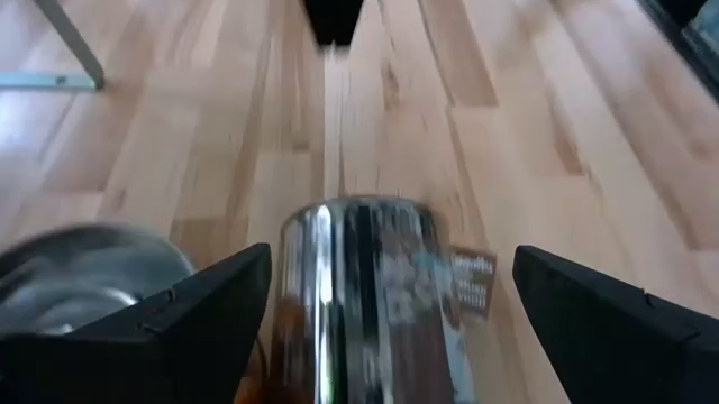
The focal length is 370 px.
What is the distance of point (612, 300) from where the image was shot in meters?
0.071

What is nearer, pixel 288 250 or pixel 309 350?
pixel 309 350

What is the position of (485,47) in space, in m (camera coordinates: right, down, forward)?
(0.110, -0.141, 0.324)

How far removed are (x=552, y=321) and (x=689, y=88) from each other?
34.9cm

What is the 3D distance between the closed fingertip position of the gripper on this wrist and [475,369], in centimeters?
10.2

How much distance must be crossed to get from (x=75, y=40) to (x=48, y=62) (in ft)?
0.205

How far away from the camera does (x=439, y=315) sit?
0.378 feet

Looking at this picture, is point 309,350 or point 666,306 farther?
point 309,350

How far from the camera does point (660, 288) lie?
0.207 metres

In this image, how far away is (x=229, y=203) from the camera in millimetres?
219

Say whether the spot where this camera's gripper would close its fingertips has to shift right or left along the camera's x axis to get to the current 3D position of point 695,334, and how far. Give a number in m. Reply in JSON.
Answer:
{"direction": "right", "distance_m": 0.044}

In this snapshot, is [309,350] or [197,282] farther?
[309,350]

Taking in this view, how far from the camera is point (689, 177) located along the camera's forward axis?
25.5cm

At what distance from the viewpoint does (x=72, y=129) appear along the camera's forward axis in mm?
241

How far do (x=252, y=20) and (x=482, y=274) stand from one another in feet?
0.947

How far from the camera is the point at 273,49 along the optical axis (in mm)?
302

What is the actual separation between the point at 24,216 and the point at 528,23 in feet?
1.397

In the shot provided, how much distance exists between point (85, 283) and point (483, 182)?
21.4 centimetres

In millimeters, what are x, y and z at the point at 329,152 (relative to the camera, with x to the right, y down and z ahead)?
(-22, -36, 246)

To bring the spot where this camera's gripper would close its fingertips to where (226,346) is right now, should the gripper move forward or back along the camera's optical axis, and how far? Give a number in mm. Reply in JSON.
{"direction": "back", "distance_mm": 30}

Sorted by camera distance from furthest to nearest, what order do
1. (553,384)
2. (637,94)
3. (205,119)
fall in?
(637,94) > (205,119) > (553,384)

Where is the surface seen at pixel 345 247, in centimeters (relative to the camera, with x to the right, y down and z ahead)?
(-0.6, 1.4, 12.2)

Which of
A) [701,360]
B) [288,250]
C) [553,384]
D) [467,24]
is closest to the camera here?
[701,360]

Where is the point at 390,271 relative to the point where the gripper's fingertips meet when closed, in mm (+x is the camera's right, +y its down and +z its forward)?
(-1, 2, 7)

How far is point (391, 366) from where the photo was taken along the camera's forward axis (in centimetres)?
10.3

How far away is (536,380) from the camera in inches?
6.93

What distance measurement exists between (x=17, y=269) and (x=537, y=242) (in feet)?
0.767
